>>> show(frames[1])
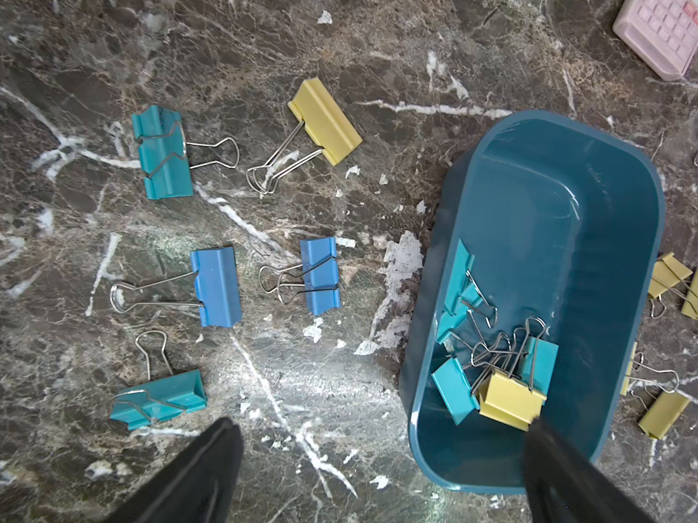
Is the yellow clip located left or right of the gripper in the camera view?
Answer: Right.
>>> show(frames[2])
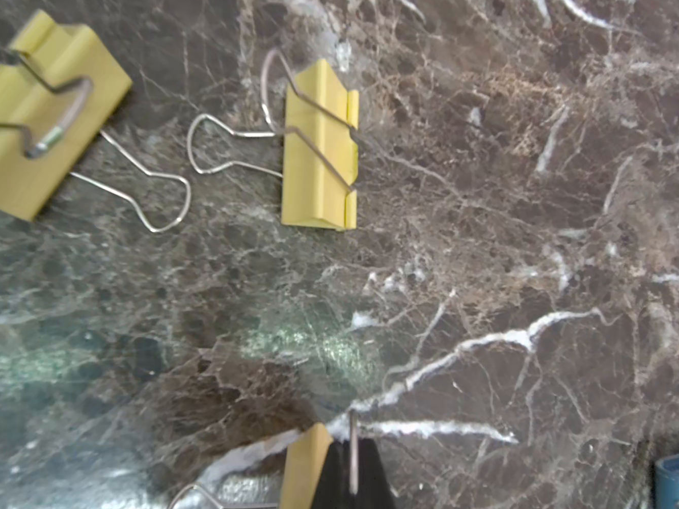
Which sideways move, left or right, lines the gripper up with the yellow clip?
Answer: Left.
